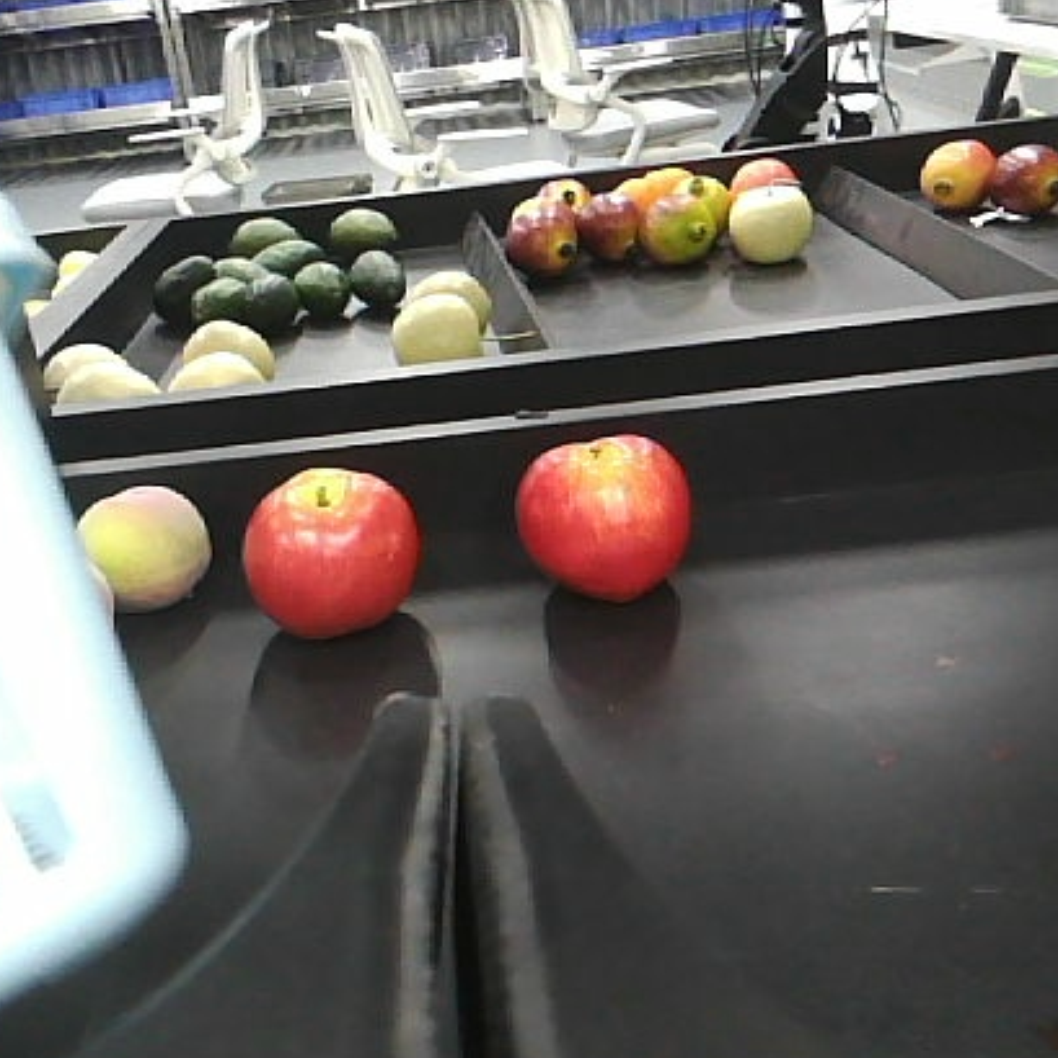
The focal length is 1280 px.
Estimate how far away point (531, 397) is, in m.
0.916
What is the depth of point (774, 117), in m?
2.469
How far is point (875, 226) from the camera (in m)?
1.368
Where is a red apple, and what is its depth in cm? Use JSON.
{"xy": [334, 544], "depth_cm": 68.5}
